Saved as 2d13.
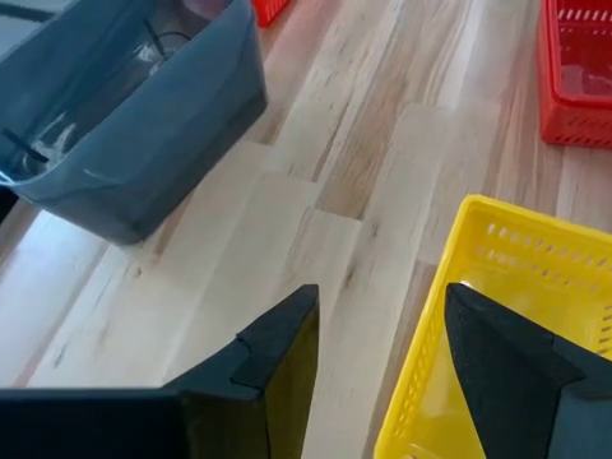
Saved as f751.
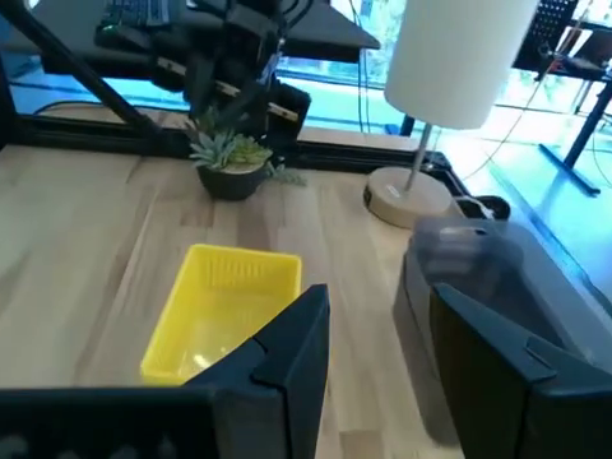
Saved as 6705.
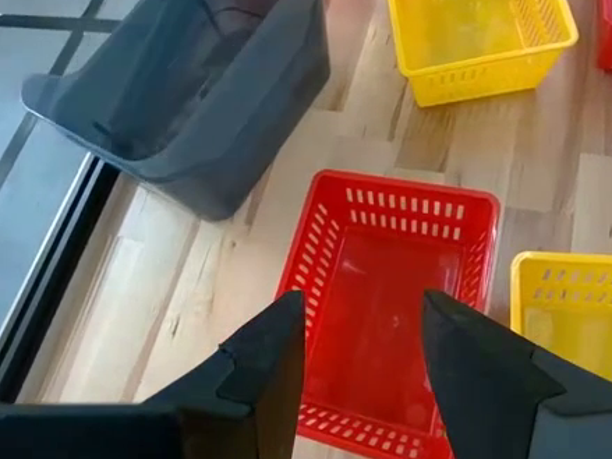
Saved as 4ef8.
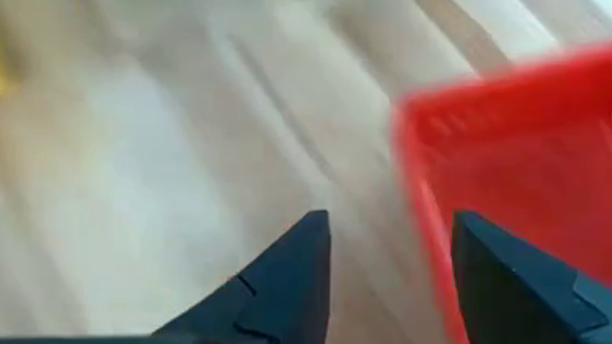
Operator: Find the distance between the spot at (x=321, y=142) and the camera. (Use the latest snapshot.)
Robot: Relative to the camera, the spot at (x=321, y=142) sits at a depth of 23.8cm.
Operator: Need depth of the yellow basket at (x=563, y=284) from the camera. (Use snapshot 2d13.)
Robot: The yellow basket at (x=563, y=284) has a depth from the camera of 24.4cm.
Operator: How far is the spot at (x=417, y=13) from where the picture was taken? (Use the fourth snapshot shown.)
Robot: The spot at (x=417, y=13) appears at a camera distance of 25.0cm.
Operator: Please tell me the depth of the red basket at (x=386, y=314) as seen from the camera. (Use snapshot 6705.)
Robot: The camera depth at the red basket at (x=386, y=314) is 29.6cm.
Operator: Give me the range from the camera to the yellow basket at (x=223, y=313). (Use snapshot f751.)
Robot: The yellow basket at (x=223, y=313) sits 45.5cm from the camera.
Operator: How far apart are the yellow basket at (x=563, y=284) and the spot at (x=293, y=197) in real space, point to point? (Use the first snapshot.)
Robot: distance from the yellow basket at (x=563, y=284) to the spot at (x=293, y=197) is roughly 19.6cm
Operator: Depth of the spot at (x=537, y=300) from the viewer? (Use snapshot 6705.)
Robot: The camera depth at the spot at (x=537, y=300) is 26.6cm.
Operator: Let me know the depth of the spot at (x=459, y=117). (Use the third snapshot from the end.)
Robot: The spot at (x=459, y=117) has a depth from the camera of 54.5cm.
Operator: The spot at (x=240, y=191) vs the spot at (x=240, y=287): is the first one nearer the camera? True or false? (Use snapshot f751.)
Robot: False
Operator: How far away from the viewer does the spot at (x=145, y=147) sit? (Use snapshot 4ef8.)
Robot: The spot at (x=145, y=147) is at a depth of 24.4cm.
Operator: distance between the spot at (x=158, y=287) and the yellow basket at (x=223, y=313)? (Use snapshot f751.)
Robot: The straight-line distance between the spot at (x=158, y=287) and the yellow basket at (x=223, y=313) is 8.1cm.
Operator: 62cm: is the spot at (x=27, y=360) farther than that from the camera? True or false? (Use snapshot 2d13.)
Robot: False
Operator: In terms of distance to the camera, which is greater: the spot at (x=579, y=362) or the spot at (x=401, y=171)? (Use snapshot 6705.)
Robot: Of the spot at (x=579, y=362) and the spot at (x=401, y=171), the one farther from the camera is the spot at (x=401, y=171).
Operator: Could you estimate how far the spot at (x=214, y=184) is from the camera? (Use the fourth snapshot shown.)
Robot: The camera's distance to the spot at (x=214, y=184) comes out to 23.8cm.
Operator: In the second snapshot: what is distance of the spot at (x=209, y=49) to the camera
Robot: The distance from the camera to the spot at (x=209, y=49) is 47.6cm.
